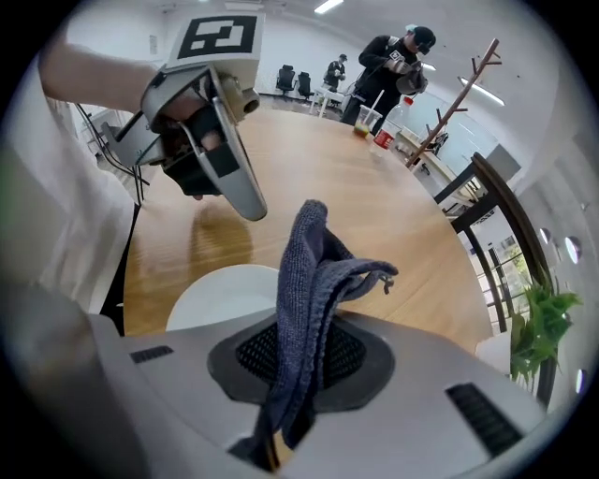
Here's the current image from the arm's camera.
Answer this for the image: the spot at (310, 369) closer to the camera than the spot at (245, 125)? Return a boolean. True
i need the depth for the spot at (391, 179) Estimated at 36 centimetres.
Guess how far the spot at (317, 172) is from the lens. 26 centimetres from the camera.
At what distance from the camera does the spot at (292, 212) appear? About 20 centimetres from the camera.
Determine whether the spot at (384, 246) is positioned at a distance of less than 10 centimetres from the camera. Return a boolean. False
Compute the depth of the spot at (418, 287) in camera coordinates. Roughly 19 centimetres.
Compute the norm of the vector from the spot at (292, 212) to the spot at (418, 287). Close to 24 centimetres.
